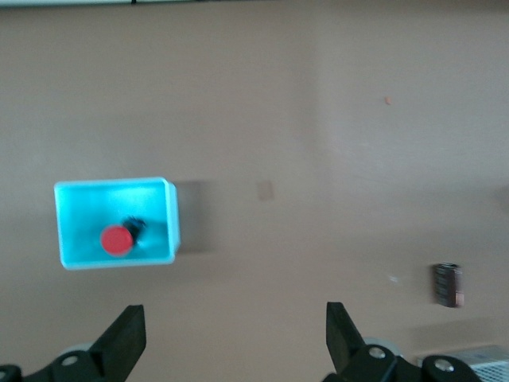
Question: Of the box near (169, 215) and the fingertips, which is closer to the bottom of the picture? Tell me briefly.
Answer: The fingertips are closer to the bottom edge than the box near (169, 215).

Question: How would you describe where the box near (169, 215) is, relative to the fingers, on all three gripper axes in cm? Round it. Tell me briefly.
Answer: 10 centimeters to the left, 1 centimeter up and 24 centimeters forward to reach the box near (169, 215).

